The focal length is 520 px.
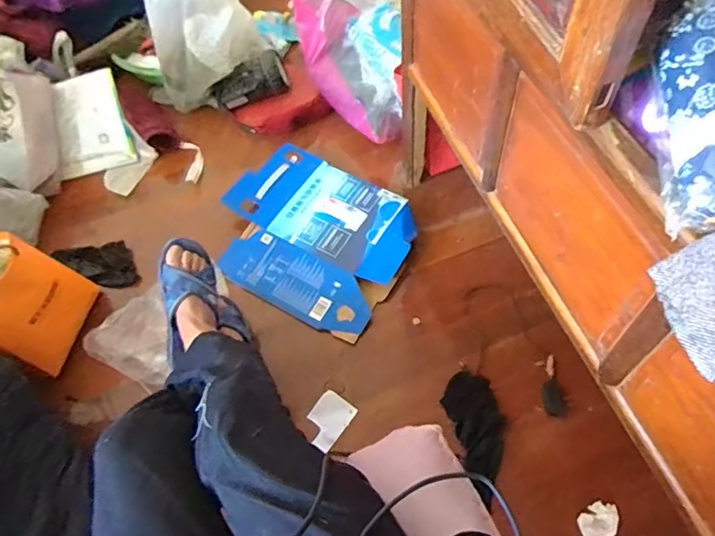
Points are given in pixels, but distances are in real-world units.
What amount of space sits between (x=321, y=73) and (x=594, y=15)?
1.003 metres

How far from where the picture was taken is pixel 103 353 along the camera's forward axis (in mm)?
996

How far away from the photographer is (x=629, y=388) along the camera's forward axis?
587 millimetres

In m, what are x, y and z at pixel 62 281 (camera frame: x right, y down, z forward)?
(-0.544, 0.025, 0.990)

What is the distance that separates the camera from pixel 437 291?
1.054 metres

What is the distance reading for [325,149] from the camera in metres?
1.402

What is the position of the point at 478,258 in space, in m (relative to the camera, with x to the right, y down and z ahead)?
(0.259, -0.019, 1.100)

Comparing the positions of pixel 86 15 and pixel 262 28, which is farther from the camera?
pixel 262 28

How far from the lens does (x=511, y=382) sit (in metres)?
0.968

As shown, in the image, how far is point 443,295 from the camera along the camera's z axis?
1.048 m

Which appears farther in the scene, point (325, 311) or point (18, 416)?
point (325, 311)

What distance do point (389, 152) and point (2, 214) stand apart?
2.791 ft

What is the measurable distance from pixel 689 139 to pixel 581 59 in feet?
0.359

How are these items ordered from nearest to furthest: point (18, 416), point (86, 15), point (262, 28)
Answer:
1. point (18, 416)
2. point (86, 15)
3. point (262, 28)

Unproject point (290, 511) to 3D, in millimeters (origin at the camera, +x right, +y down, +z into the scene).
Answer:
(-59, 218, 468)

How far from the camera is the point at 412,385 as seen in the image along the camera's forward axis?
0.966 meters

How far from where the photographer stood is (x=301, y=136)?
1.365m

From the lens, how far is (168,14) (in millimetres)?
1163

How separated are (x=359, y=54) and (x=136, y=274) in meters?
0.724

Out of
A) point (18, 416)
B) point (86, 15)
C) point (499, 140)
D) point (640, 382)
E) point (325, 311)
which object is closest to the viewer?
point (640, 382)

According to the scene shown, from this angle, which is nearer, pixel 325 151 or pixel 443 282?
pixel 443 282

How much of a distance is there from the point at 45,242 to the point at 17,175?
0.524 feet

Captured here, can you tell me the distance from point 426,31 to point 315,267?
503 mm
